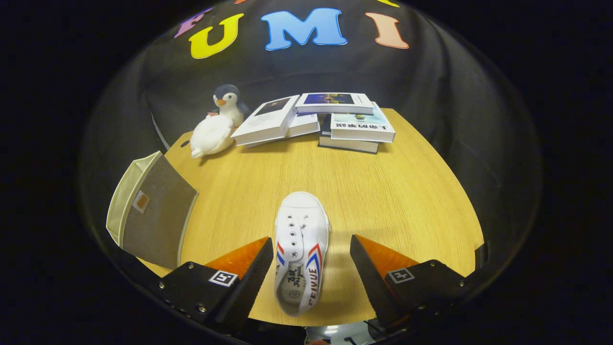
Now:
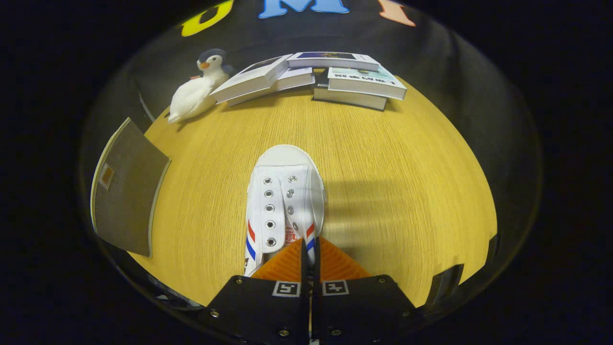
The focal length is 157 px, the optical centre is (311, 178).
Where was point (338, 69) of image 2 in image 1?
[339, 116]
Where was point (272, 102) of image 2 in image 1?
[285, 148]
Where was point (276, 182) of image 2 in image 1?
[295, 219]
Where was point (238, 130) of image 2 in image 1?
[259, 172]
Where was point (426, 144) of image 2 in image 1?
[411, 180]
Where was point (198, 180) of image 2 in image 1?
[229, 213]
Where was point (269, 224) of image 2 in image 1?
[294, 246]
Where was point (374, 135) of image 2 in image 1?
[367, 177]
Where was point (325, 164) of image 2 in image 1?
[329, 203]
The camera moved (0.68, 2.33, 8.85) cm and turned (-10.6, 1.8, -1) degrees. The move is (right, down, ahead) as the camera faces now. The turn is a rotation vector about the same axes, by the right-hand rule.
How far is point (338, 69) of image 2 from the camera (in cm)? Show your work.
Same point in image 1: (339, 116)
Lens distortion: too large to triangulate
Depth ≈ 28.2 cm
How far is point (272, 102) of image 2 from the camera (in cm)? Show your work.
Same point in image 1: (285, 148)
Lens distortion: too large to triangulate
Depth ≈ 32.1 cm
